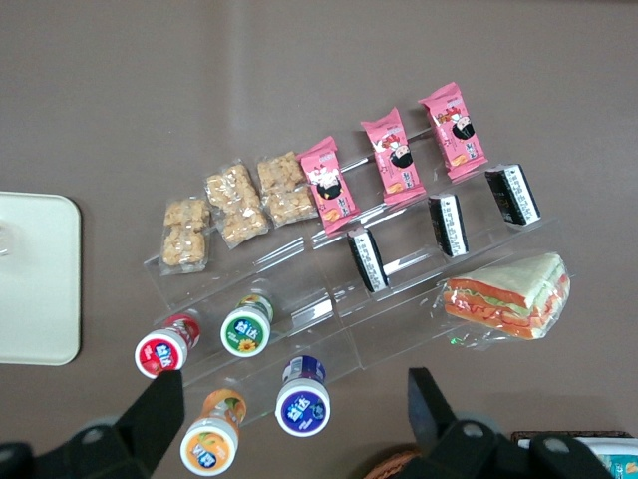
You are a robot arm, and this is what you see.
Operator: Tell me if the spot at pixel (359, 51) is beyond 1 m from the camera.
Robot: no
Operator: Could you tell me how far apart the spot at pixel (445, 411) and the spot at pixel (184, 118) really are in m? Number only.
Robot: 0.573
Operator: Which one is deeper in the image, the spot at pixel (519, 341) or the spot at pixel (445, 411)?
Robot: spot at pixel (519, 341)
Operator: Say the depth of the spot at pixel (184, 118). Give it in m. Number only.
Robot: 0.572
